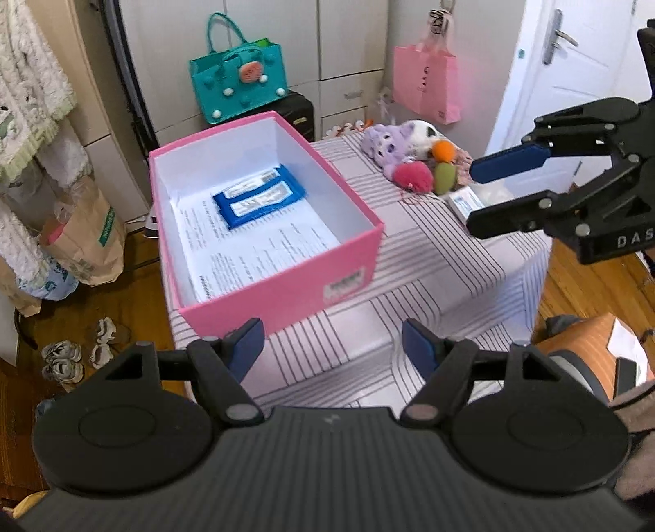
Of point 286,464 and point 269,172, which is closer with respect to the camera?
point 286,464

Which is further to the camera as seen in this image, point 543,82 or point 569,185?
point 569,185

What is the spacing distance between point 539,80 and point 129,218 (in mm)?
1790

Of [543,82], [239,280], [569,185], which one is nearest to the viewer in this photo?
[239,280]

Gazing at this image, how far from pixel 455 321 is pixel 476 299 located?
0.041 metres

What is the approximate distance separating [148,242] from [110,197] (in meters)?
0.287

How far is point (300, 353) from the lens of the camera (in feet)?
1.044

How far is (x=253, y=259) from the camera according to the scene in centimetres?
39.3

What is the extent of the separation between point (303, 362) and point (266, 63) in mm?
892

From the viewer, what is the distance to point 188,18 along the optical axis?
0.690 metres

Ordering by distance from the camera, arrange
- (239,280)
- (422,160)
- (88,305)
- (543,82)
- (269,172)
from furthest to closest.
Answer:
(88,305), (543,82), (422,160), (269,172), (239,280)

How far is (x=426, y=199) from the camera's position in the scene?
47.7 centimetres

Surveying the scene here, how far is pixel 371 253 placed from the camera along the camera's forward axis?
1.016 ft

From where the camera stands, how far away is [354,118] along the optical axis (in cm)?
139.5

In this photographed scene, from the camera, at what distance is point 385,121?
1.320 m

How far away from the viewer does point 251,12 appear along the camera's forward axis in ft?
2.581

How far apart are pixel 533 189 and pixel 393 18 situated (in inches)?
41.37

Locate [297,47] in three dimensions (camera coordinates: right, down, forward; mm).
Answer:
(-126, -788, 979)

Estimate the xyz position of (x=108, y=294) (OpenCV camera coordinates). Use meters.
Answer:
(-0.981, 0.187, 1.081)

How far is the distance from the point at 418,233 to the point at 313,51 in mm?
998

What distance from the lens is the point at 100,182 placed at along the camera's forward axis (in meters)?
1.007

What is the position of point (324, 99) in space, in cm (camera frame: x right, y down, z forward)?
(-2.5, -67.6, 123.3)

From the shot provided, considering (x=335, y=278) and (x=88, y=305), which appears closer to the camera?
(x=335, y=278)
